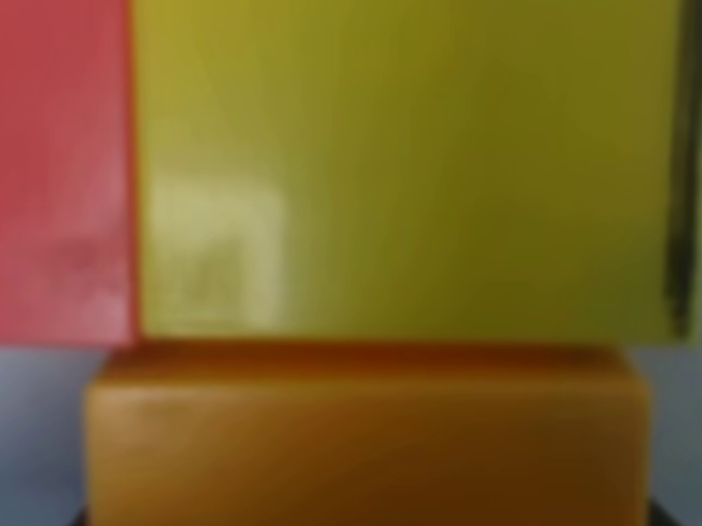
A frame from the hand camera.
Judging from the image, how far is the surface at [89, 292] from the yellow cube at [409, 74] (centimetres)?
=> approx. 2.6 cm
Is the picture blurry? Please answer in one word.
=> Yes
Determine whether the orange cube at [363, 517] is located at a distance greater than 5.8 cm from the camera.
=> yes
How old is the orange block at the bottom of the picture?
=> I can't tell the orange block's age from a photo.
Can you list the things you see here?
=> I see a red block-like object, a yellow block-like object and an orange block, against a blurry greyish background.
